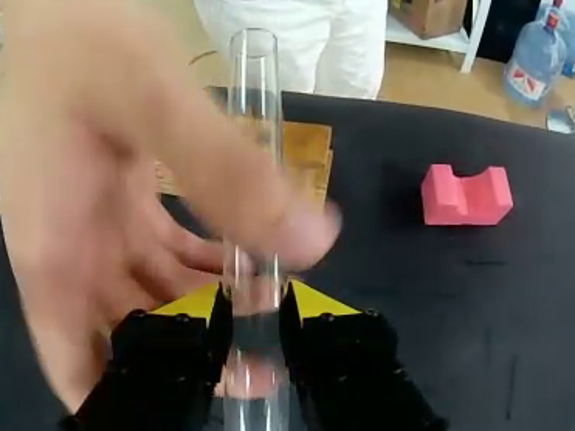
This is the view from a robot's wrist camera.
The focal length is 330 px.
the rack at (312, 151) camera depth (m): 0.224
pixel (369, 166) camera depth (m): 0.316
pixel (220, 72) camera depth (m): 1.541
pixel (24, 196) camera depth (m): 0.078
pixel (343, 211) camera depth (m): 0.297
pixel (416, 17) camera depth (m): 1.216
